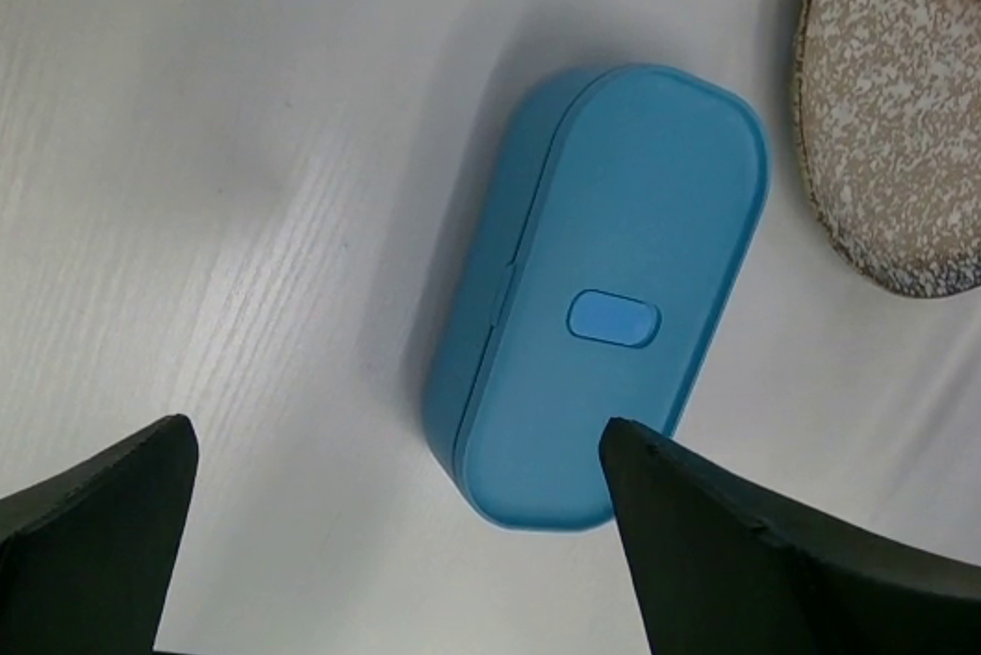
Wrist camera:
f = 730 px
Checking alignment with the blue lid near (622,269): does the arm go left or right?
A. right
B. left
A.
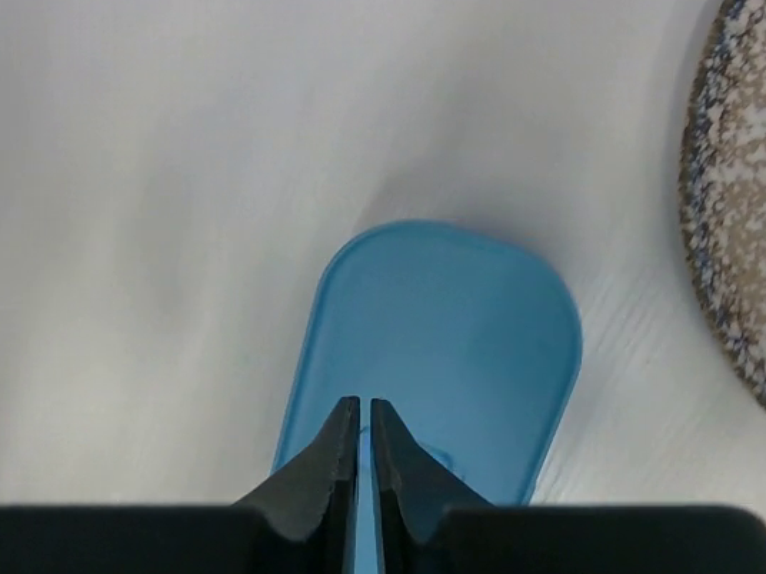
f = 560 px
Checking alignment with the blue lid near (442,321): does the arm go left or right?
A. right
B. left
A.
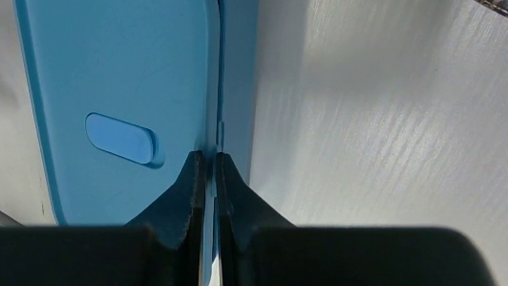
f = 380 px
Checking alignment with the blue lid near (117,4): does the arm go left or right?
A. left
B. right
A.
